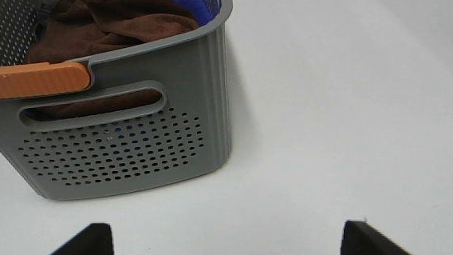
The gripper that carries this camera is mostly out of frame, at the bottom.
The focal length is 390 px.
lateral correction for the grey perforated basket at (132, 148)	Left: 0.09 meters
